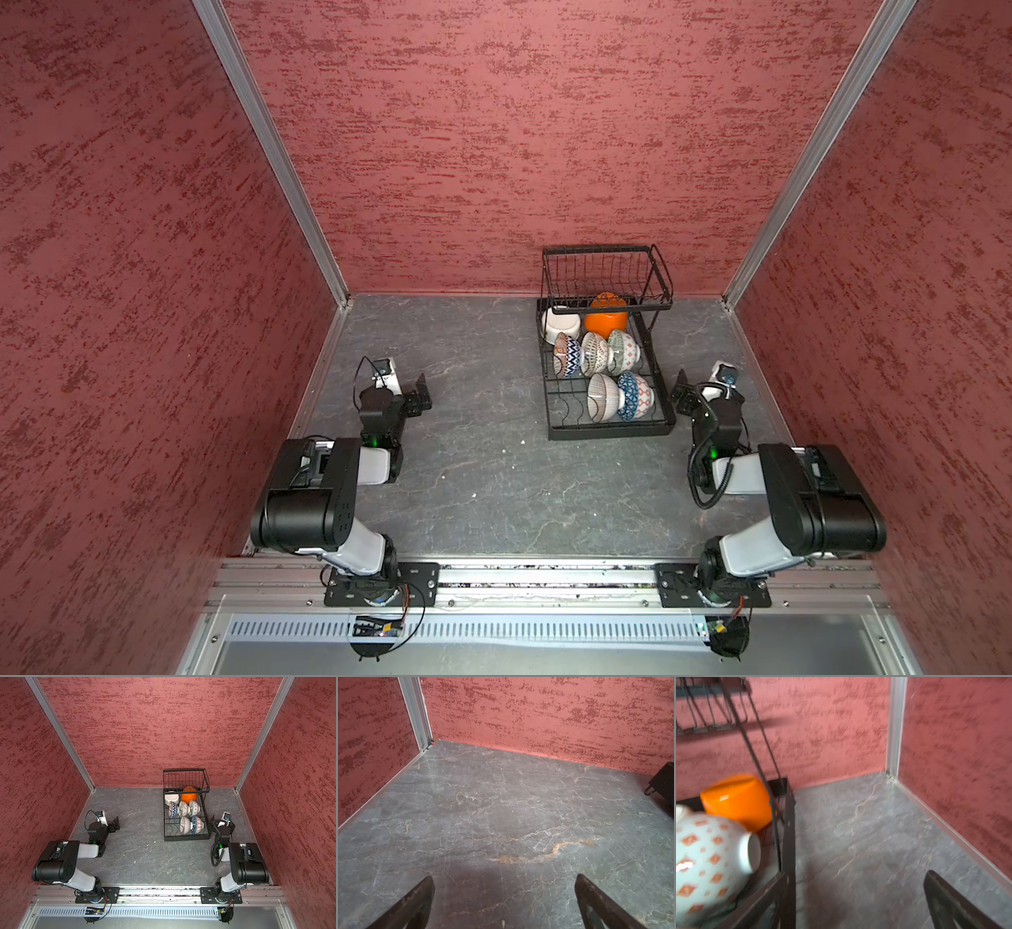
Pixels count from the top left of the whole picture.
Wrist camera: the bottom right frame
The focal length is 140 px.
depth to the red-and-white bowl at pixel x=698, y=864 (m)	0.151
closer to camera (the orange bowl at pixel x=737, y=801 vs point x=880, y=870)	point x=880, y=870
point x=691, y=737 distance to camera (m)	0.356
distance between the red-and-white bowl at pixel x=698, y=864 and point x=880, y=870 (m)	0.216
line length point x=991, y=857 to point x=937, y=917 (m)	0.273
